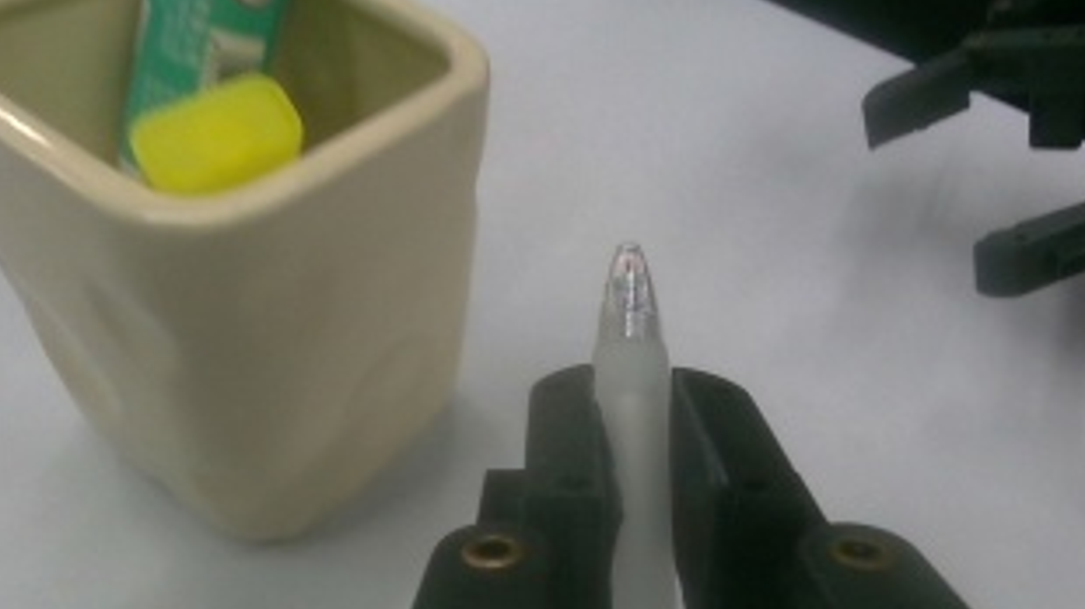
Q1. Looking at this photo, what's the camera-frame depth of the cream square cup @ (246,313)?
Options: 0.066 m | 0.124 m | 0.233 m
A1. 0.124 m

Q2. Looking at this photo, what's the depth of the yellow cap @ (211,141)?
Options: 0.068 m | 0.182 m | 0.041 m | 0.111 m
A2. 0.111 m

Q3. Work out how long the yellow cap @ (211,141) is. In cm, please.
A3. 2.4 cm

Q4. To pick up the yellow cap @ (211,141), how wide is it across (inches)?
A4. 0.5 in

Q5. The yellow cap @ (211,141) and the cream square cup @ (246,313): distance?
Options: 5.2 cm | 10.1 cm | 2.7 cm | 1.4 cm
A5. 2.7 cm

